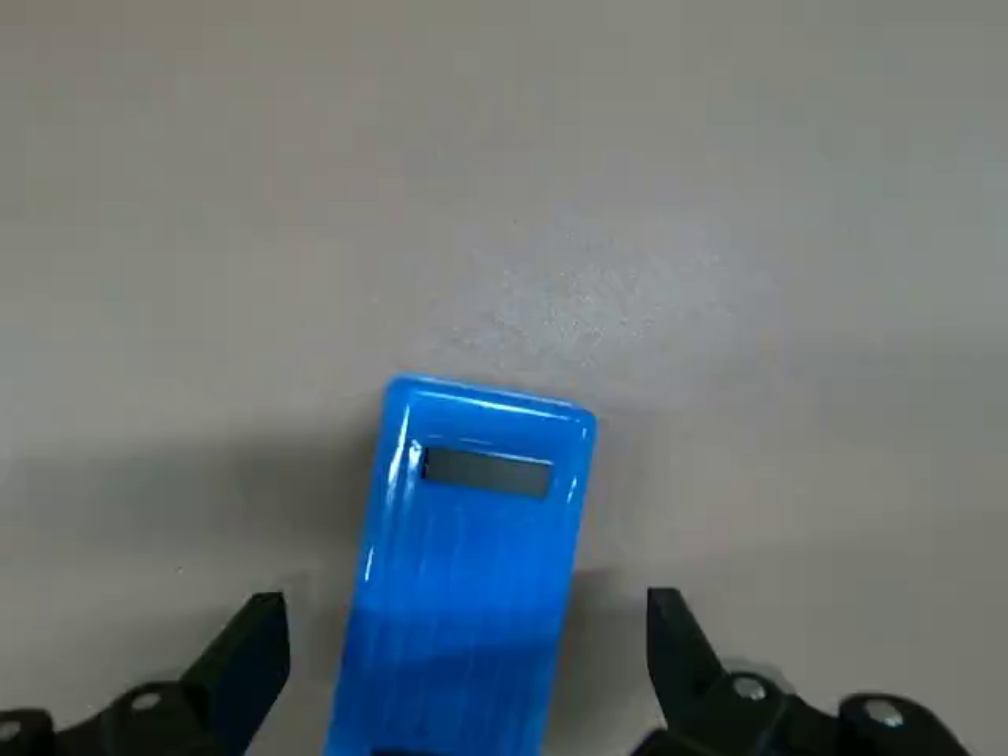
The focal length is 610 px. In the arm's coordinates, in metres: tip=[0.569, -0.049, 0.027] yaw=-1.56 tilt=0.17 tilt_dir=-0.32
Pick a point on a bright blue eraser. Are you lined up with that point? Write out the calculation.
Bright blue eraser: pixel (474, 552)
Where the gripper would land: (472, 594)
Offset right in the picture ~ 0.001 m
Offset up in the picture ~ 0.015 m
Picture right, in the arm's axes = (cos(yaw), sin(yaw)) = (cos(-1.56), sin(-1.56)) = (0.011, -1.000)
Picture up, in the arm's axes = (-sin(yaw), cos(yaw)) = (1.000, 0.011)
Move = offset right * picture right + offset up * picture up = 0.001 * (0.011, -1.000) + 0.015 * (1.000, 0.011) = (0.015, -0.001) m
New position = tip + move = (0.569, -0.049) + (0.015, -0.001) = (0.584, -0.050) m
Distance to move = sqrt(0.015**2 + (-0.001)**2) = 0.015 m
Lined up (within 0.02 m)? 0.015 < 0.02, so yes
